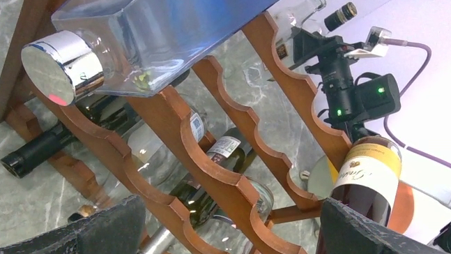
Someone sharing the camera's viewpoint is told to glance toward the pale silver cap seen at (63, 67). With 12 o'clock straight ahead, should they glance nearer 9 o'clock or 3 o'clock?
9 o'clock
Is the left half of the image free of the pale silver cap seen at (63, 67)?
No
